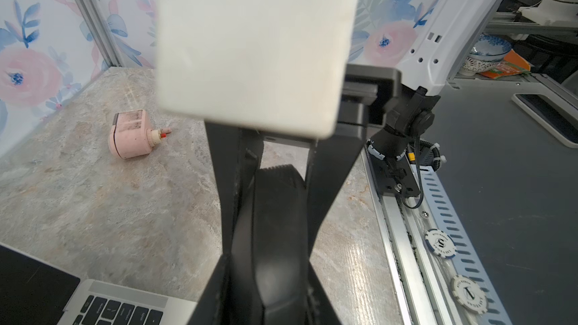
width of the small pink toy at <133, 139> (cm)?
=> 12 cm
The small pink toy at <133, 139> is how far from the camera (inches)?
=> 17 in
